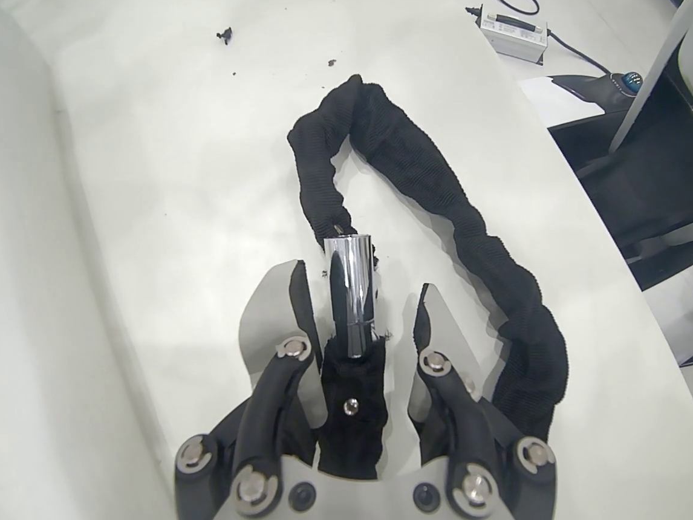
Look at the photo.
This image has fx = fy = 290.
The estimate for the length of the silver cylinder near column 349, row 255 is 5cm.
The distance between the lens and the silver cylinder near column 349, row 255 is 11cm.
